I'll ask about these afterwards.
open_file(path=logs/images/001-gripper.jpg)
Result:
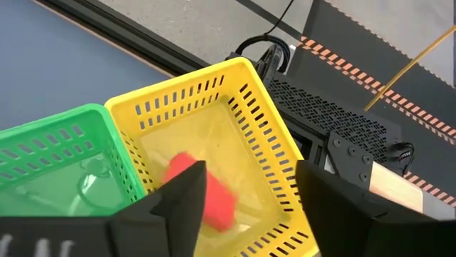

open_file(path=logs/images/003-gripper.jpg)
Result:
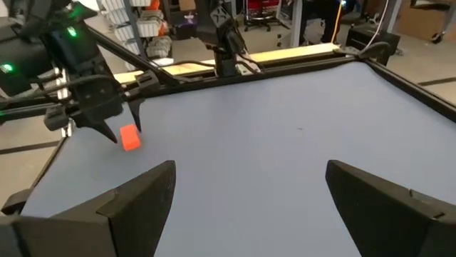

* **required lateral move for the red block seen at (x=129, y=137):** left
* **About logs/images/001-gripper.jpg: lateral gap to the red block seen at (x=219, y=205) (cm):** left by 1.8
